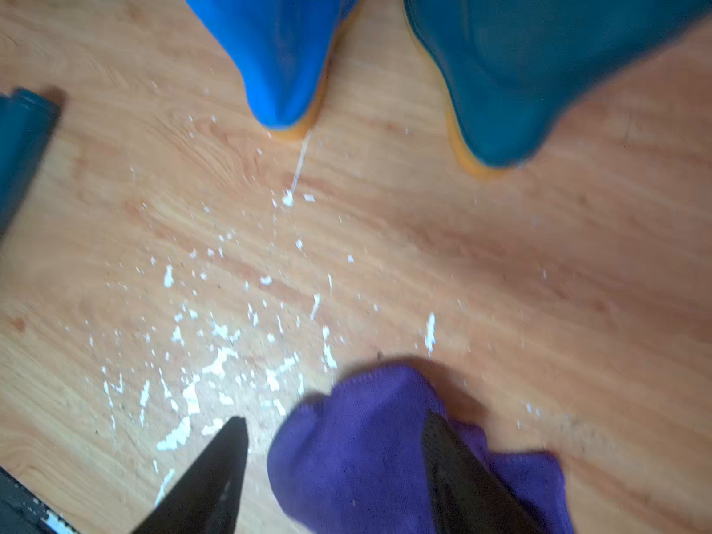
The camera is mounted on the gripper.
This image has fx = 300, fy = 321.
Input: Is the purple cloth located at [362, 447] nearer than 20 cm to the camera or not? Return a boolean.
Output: False
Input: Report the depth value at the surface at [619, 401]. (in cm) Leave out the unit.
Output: 24.4
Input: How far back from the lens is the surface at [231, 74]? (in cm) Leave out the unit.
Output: 31.5
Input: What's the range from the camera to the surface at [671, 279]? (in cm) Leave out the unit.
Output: 25.3
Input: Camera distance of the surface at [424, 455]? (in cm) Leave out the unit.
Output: 9.5
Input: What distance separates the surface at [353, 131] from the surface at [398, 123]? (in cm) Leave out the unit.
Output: 4.3
